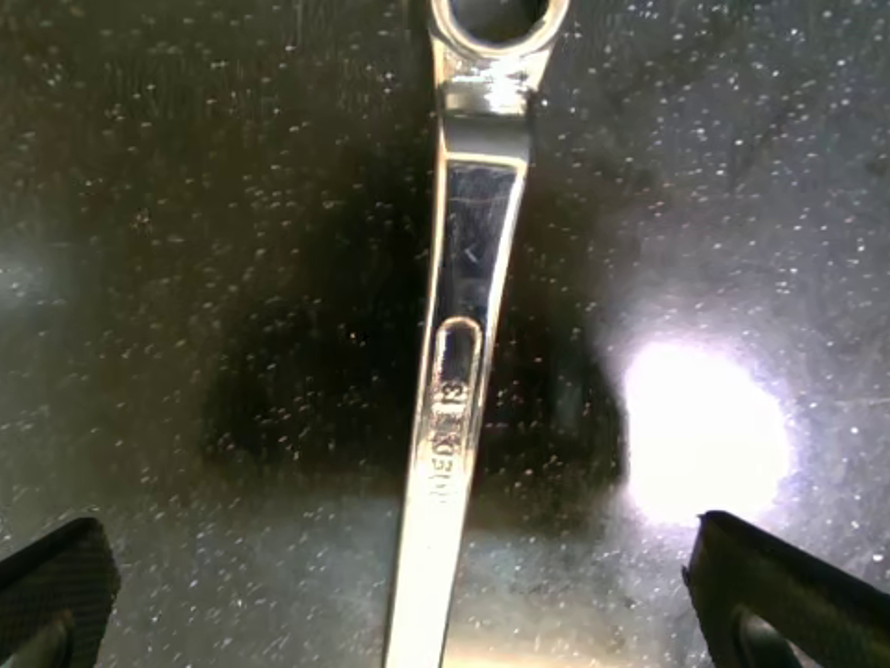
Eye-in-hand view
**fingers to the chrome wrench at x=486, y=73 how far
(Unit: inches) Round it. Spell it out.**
Three inches.

